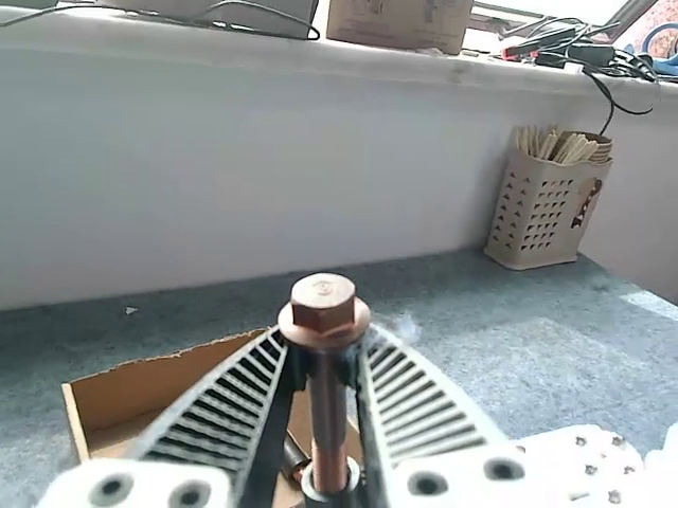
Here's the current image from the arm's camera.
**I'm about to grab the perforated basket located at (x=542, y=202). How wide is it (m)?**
0.139 m

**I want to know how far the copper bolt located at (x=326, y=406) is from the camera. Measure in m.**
0.125 m

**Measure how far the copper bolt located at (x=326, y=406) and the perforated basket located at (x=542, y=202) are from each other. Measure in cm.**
59.0 cm

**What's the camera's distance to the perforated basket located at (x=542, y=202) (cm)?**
63.7 cm

